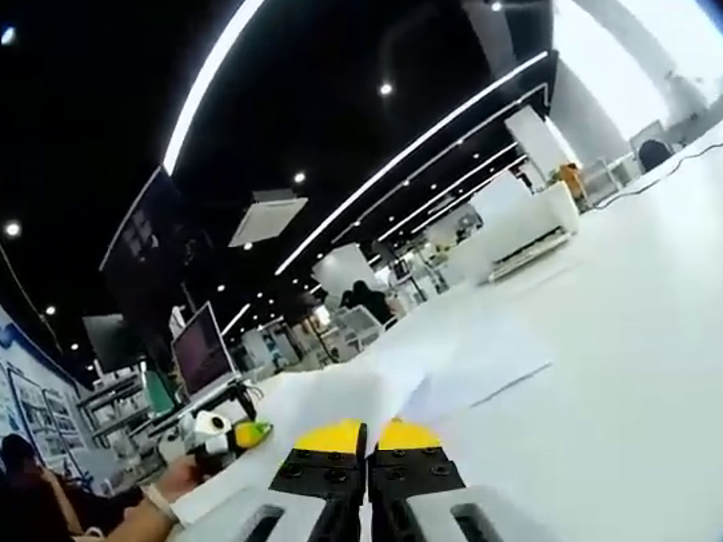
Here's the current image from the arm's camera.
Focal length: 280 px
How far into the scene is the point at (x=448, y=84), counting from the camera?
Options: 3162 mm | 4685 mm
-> 3162 mm
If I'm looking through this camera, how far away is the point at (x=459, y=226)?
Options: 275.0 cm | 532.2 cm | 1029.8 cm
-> 532.2 cm
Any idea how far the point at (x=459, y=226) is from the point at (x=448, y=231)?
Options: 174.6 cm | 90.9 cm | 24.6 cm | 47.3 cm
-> 24.6 cm
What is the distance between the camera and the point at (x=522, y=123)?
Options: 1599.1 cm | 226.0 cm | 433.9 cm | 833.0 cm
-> 433.9 cm
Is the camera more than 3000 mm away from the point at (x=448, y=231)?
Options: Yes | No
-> Yes
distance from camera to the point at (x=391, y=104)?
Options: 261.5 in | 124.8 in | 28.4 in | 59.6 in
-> 124.8 in
